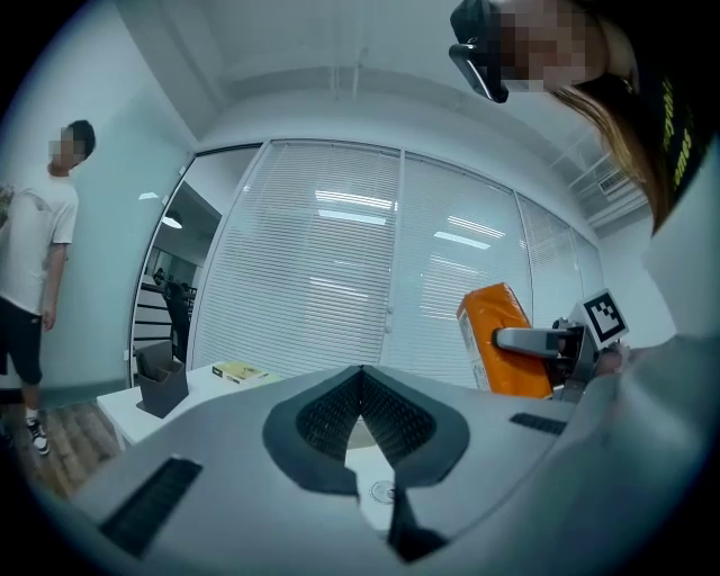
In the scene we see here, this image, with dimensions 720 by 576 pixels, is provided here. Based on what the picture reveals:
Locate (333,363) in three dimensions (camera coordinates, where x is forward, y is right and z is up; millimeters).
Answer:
(791, -134, -387)

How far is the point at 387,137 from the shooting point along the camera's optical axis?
1.114 meters

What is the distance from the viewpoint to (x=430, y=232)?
979 millimetres

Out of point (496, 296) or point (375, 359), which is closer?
point (496, 296)

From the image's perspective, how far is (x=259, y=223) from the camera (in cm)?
92.6

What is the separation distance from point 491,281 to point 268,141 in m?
1.973

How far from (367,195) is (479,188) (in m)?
0.969

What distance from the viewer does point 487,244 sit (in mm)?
999

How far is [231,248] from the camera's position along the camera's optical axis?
0.879 metres

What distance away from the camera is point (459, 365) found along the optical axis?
0.823 metres

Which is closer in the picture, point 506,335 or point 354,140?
point 506,335

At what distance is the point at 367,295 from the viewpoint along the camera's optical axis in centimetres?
87.7

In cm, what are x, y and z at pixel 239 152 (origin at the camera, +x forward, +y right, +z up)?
(128.1, -128.0, 141.0)

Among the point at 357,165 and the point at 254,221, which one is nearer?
the point at 254,221

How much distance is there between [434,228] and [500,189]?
948 millimetres

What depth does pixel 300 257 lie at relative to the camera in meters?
0.899

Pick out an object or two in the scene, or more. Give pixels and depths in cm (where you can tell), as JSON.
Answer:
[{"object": "yellow booklet", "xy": [240, 371], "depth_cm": 58.3}, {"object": "packet", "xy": [489, 313], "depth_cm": 19.3}, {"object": "black holder", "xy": [160, 389]}]

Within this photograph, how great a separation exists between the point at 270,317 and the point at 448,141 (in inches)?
79.26
